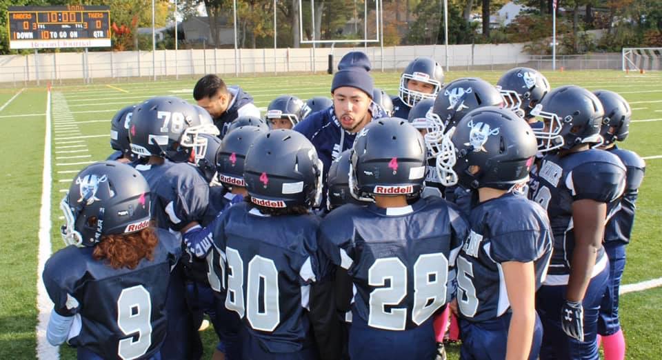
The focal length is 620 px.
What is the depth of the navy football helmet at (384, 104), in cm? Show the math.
Endpoints: (374, 89), (392, 115)
Real size: about 30.1 cm
Size in pixels = sqrt((392 - 374)^2 + (115 - 89)^2) = 32 px
Distance from the camera = focal length * real size / size in pixels = 620 * 30.1 / 32 = 583.2 cm
